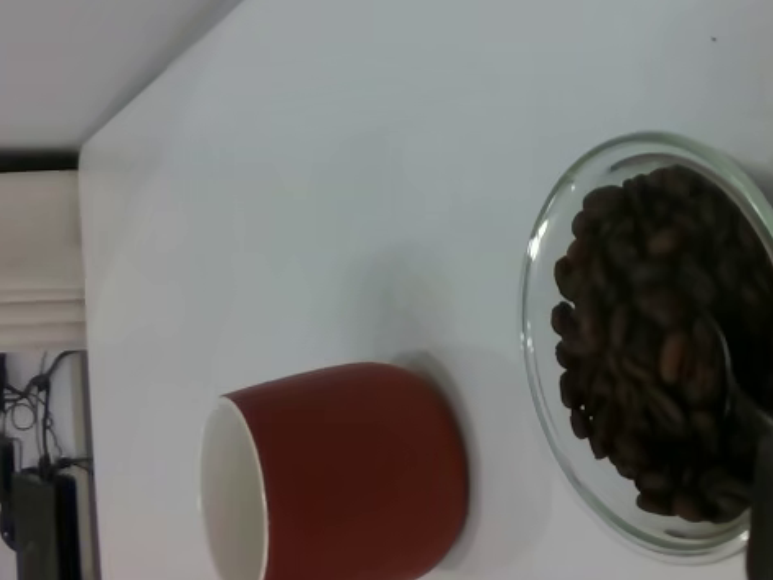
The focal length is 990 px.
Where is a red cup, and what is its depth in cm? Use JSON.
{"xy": [334, 467], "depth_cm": 36.8}
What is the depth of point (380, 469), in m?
0.378
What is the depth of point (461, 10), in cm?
40.0
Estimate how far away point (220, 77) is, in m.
0.617
